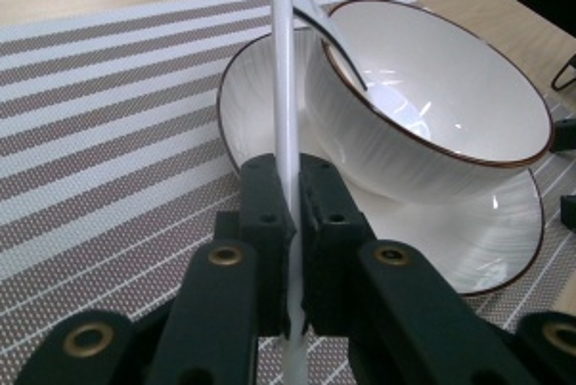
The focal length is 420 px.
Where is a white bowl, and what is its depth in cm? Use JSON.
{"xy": [398, 150], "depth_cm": 15.9}
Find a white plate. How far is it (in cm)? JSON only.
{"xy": [477, 236], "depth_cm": 21.8}
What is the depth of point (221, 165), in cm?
21.8
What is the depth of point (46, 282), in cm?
15.8
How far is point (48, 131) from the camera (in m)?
0.20
